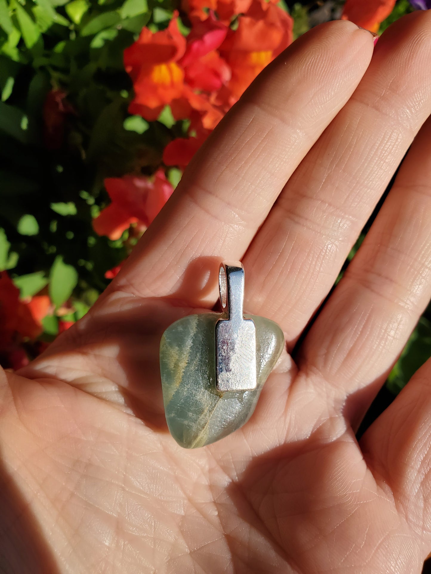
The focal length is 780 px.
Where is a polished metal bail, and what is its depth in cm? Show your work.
Location: (234, 333)
Endpoints: (231, 262), (236, 390)
Apparent span = sqrt((236 - 231)**2 + (390 - 262)**2) = 128 px
Actual span ~ 2.7 cm
Distance = focal length * actual span / apparent span = 780 * 2.7 / 128 = 16.5 cm
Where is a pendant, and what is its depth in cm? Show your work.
Location: (217, 365)
Endpoints: (186, 448), (241, 263)
Apparent span = sqrt((241 - 186)**2 + (448 - 263)**2) = 193 px
Actual span ~ 4.1 cm
Distance = focal length * actual span / apparent span = 780 * 4.1 / 193 = 16.6 cm
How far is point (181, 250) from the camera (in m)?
0.178
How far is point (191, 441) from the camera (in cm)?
16.7
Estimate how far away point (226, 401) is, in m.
0.170
